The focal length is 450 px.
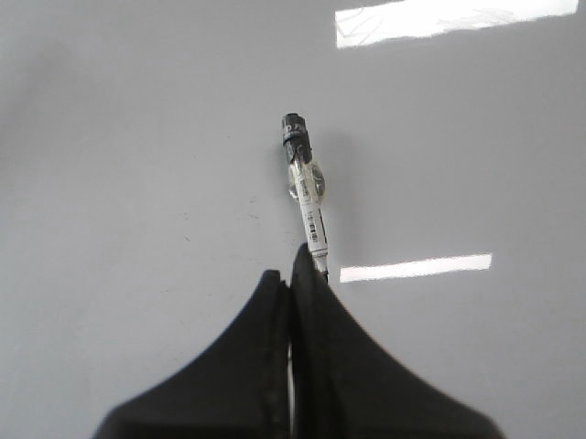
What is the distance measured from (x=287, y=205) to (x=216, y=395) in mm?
310

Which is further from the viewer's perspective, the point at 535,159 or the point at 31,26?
the point at 31,26

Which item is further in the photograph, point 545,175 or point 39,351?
point 545,175

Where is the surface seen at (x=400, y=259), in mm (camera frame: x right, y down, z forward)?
(85, 48, 360)

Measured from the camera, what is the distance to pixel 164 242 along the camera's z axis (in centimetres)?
36.6

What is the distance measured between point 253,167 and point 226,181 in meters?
0.025

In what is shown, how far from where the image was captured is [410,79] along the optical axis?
0.396 metres

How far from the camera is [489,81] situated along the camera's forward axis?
0.394 m

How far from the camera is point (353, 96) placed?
393 mm

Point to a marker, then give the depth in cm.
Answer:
(311, 206), 34.7 cm

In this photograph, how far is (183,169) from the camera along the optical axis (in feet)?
1.245

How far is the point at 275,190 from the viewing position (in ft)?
1.229

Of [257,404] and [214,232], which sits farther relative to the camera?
[214,232]

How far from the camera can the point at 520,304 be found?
348 millimetres

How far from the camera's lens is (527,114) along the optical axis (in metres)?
0.386

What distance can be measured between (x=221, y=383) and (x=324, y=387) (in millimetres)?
16

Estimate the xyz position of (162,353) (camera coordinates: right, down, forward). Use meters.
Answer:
(-0.101, 0.119, 0.347)

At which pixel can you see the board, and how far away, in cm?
(138, 137), 38.6 cm

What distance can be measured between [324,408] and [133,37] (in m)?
0.412
